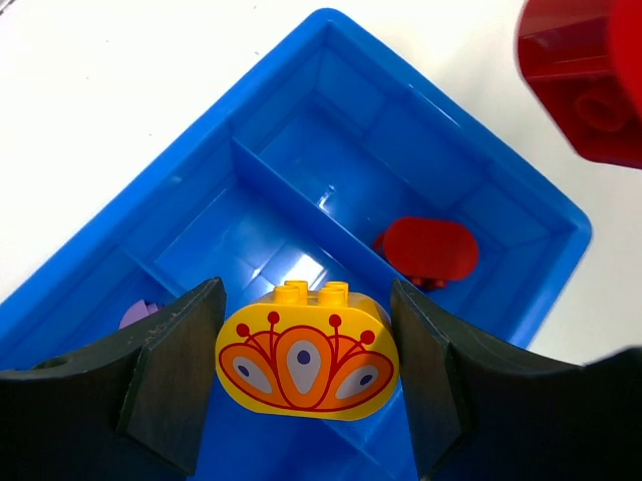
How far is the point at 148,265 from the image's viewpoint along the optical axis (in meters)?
0.241

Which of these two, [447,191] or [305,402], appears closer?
[305,402]

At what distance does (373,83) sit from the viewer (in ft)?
0.759

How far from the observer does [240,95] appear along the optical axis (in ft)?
0.648

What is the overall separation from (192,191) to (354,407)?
152 mm

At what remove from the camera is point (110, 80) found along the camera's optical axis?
275mm

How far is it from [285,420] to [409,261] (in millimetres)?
125

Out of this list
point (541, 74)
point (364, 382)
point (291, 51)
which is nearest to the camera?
point (541, 74)

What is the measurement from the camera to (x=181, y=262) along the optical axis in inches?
9.88

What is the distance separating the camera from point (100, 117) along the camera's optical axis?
10.57 inches

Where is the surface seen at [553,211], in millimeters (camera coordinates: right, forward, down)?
(127, 217, -16)

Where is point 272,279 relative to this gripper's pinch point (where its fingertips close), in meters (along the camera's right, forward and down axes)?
(-0.028, 0.109, 0.007)

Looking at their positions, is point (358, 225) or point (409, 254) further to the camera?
point (358, 225)

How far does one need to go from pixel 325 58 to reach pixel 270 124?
0.053 metres

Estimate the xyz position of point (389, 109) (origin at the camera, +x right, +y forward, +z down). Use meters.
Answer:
(0.039, 0.239, -0.080)

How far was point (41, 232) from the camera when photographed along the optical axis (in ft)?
0.810

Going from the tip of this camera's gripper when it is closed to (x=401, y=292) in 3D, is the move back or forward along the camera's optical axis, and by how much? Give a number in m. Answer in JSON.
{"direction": "back", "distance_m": 0.020}

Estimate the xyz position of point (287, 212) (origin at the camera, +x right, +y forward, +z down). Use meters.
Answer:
(-0.024, 0.257, -0.018)

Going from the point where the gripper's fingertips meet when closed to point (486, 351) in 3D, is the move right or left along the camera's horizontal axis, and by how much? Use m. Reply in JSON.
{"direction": "right", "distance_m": 0.039}

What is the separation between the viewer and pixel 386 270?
0.218 meters

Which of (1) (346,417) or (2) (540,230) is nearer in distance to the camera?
(1) (346,417)

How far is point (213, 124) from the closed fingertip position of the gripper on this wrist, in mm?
99

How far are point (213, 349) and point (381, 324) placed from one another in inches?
2.24

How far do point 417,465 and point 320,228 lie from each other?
0.149 metres

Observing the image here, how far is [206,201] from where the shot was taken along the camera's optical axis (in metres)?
0.252

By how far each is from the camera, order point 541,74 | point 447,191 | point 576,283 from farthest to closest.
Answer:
point 576,283 → point 447,191 → point 541,74

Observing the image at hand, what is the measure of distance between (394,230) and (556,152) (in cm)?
17.7
